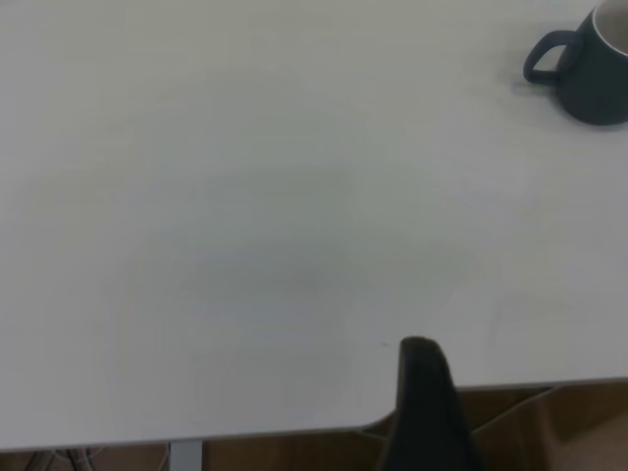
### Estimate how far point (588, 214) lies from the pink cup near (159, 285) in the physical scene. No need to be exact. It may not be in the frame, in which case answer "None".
None

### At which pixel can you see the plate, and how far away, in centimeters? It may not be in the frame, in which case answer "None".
None

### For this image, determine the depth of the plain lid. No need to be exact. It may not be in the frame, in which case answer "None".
None

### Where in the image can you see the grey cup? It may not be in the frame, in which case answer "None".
(589, 70)

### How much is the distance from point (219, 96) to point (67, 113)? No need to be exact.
14 cm

